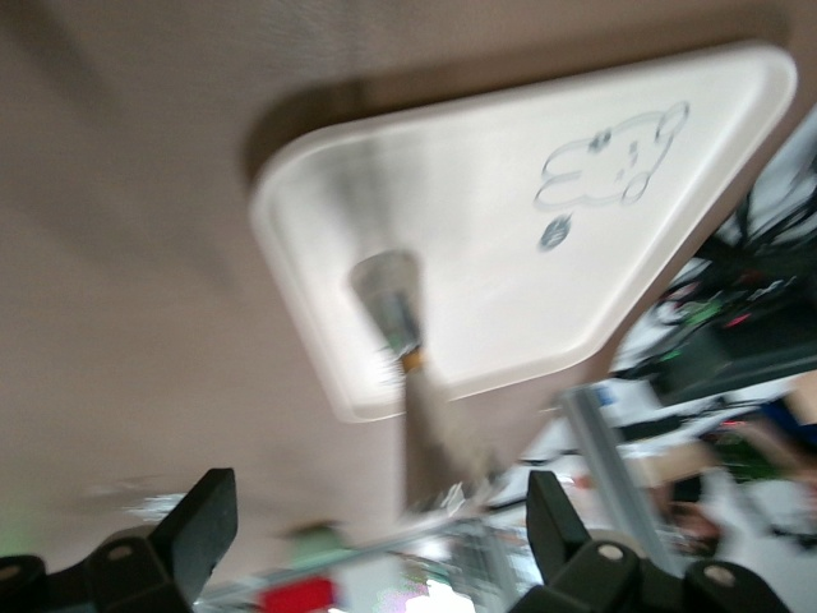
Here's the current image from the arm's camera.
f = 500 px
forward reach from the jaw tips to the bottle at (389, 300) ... 7.9 centimeters.
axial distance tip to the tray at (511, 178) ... 5.7 centimeters.
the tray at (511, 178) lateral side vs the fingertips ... Right.
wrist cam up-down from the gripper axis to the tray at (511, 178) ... 11.5 centimeters up.
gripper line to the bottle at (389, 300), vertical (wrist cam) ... 6.1 centimeters up.
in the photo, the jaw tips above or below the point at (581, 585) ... Above.
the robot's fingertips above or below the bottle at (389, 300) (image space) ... Below.
